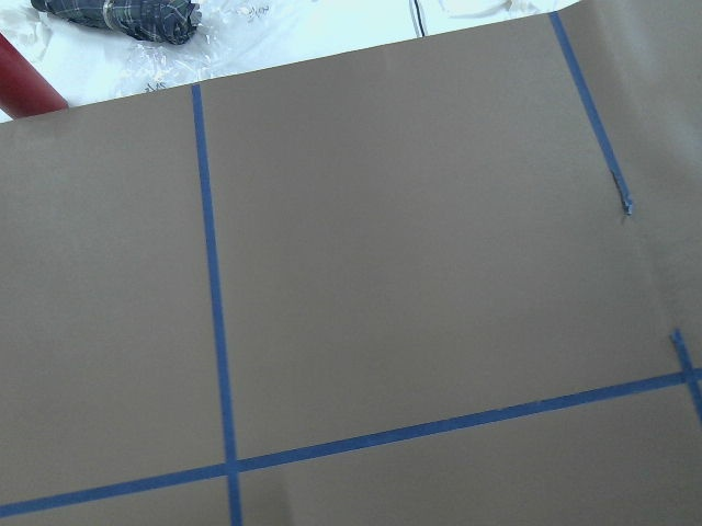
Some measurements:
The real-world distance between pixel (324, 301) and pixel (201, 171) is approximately 188 millimeters.
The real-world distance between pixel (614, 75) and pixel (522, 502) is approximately 429 millimeters.
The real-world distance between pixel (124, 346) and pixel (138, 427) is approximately 75 millimeters.
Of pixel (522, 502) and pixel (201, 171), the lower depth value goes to pixel (522, 502).
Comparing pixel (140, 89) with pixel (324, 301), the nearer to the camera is pixel (324, 301).
